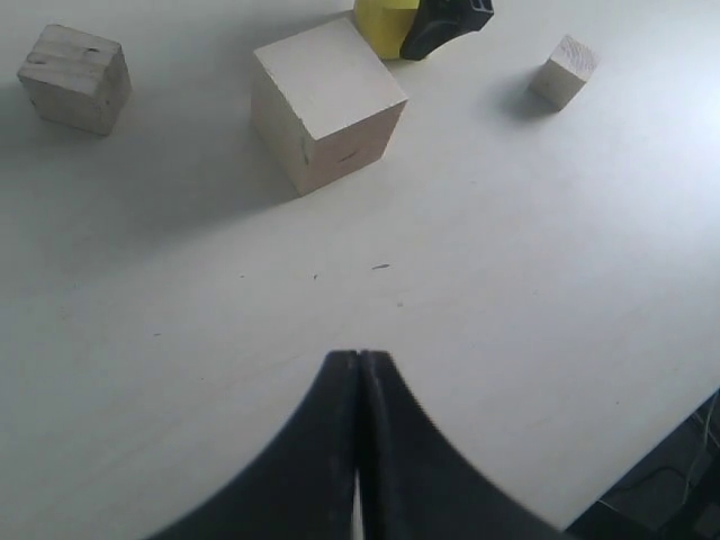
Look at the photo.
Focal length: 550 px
Operator: Measured lengthwise in real life, which is shorter, the large pale wooden cube seen at column 329, row 104 or the smallest cube seen at column 564, row 75?
Robot: The smallest cube
Operator: To place the smallest cube seen at column 564, row 75 at the horizontal centre of the image, should we move it left or right?
Robot: Left
Operator: Which horizontal direction does the smallest cube seen at column 564, row 75 take toward the large pale wooden cube seen at column 329, row 104 in this image, right or left?
Robot: Left
